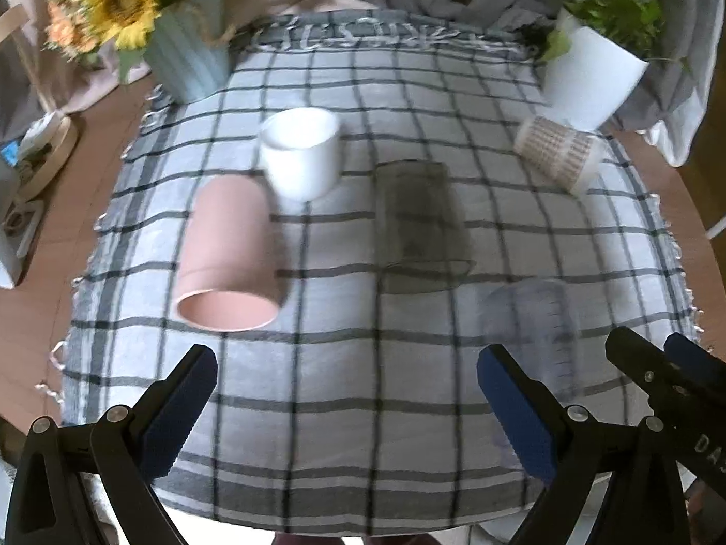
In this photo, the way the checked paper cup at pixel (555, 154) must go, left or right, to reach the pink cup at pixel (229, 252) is left.
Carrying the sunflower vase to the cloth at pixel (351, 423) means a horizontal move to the right in the frame.
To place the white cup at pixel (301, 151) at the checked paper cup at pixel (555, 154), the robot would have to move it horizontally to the right in the image.
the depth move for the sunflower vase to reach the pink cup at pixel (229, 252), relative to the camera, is closer
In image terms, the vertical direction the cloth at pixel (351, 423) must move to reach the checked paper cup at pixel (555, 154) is up.
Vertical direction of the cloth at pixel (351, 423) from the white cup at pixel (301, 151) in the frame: down
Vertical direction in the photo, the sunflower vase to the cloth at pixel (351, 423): down.
